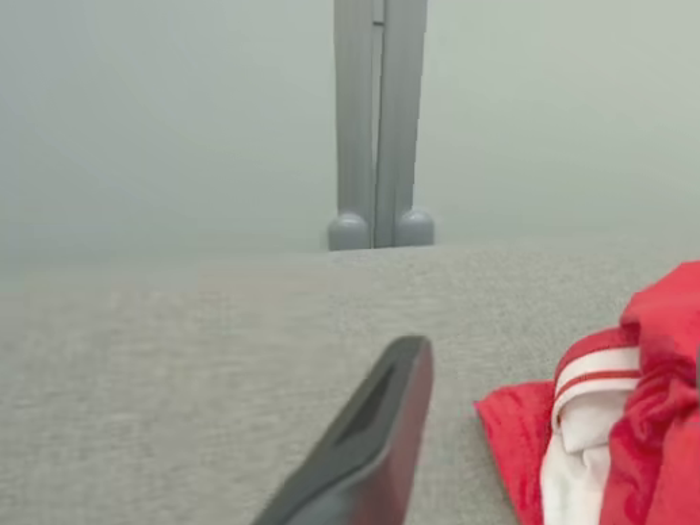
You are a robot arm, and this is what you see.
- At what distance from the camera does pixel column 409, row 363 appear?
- Roughly 0.098 m.
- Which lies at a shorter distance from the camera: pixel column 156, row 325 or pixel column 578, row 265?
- Pixel column 156, row 325.
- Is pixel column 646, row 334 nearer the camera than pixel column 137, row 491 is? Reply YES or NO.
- YES.
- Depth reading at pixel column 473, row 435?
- Roughly 0.255 m.
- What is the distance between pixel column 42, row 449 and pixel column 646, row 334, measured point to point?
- Roughly 0.213 m.
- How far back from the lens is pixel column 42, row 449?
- Roughly 0.261 m.
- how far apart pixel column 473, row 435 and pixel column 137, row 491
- Roughly 0.118 m.
